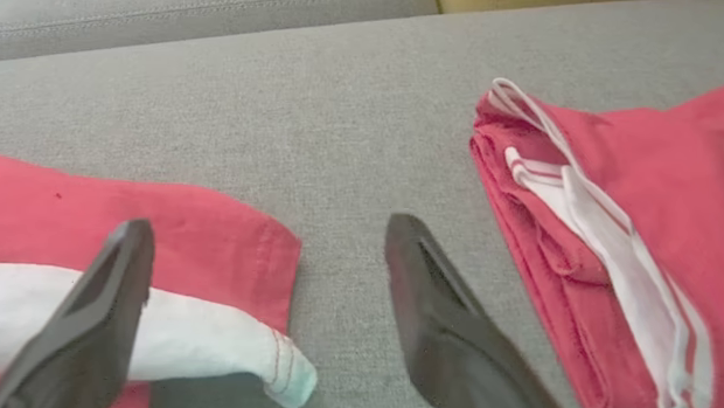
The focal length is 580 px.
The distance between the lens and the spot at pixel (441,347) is 8.2cm.
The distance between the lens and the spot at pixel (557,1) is 56.5cm.
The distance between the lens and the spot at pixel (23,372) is 6.9cm.
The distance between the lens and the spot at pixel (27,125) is 32.3cm.
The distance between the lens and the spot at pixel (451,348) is 8.1cm.
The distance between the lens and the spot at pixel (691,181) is 24.1cm.
